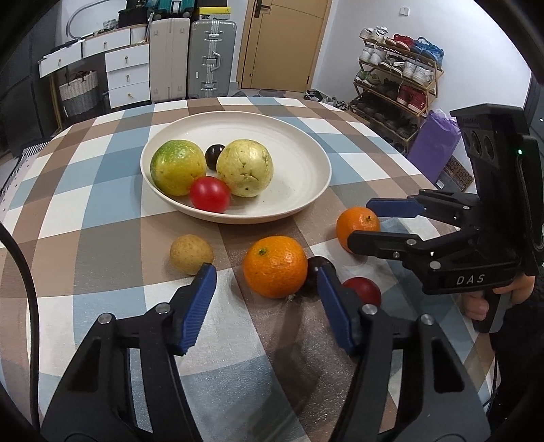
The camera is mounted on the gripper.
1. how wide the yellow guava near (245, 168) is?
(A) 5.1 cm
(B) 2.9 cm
(A)
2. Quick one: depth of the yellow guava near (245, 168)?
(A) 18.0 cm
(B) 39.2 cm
(A)
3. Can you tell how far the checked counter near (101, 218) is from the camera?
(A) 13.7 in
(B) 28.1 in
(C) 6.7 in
(C)
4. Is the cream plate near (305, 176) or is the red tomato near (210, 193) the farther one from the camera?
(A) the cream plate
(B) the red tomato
(A)
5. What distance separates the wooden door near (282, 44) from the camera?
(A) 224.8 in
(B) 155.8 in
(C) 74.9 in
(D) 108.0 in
(C)
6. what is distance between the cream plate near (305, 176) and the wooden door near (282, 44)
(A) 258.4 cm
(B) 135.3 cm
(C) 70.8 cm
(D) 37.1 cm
(A)
